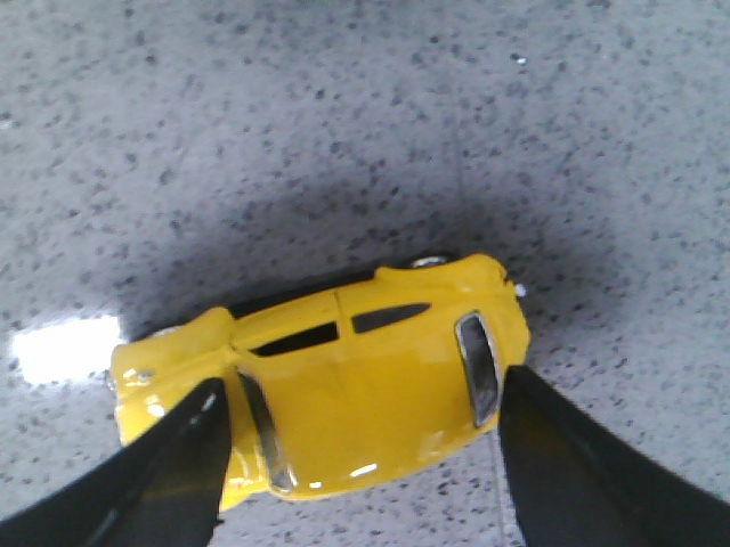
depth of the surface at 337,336 12.0 centimeters
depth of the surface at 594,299 16.6 centimeters
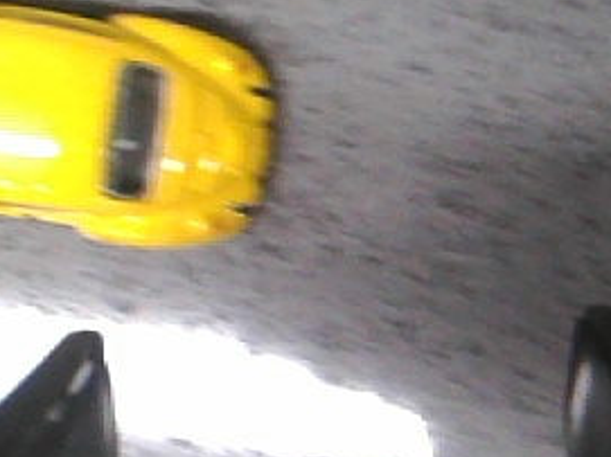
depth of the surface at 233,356 24.6 centimeters
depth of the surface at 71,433 9.8 centimeters
